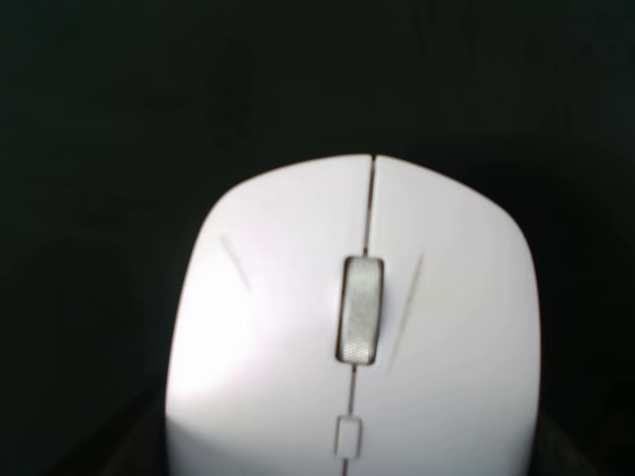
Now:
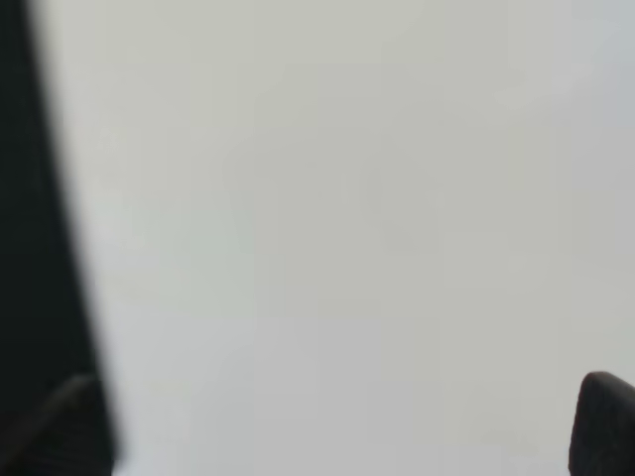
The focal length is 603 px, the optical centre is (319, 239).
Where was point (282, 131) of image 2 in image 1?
out of view
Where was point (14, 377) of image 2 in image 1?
out of view
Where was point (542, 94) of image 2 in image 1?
out of view
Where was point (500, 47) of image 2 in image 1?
out of view
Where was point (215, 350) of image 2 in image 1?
out of view
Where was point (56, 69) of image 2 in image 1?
out of view
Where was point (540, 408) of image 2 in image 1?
out of view
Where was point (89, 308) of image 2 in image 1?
out of view
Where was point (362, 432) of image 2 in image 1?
out of view
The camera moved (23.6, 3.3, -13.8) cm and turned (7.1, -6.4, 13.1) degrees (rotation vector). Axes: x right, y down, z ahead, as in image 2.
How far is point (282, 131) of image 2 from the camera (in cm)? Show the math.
Match in image 1: out of view, so can't triangulate
Estimated depth ≈ 25.2 cm
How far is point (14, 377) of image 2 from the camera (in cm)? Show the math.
Match in image 1: out of view, so can't triangulate
Estimated depth ≈ 28.1 cm
